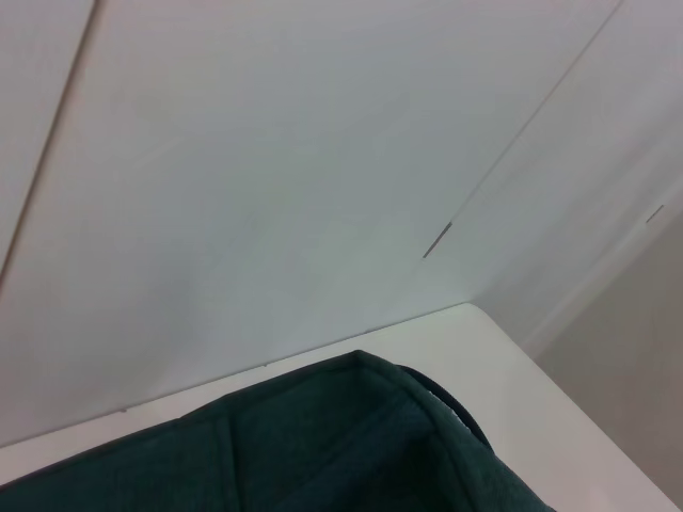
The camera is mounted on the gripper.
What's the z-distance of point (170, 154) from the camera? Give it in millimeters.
294 millimeters
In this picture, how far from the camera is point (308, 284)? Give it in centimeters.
48.7 centimeters
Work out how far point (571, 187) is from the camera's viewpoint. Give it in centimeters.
74.3 centimeters
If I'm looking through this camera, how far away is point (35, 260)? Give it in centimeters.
28.9 centimeters
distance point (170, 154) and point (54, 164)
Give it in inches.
2.0 inches
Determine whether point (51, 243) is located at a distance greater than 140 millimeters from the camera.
yep
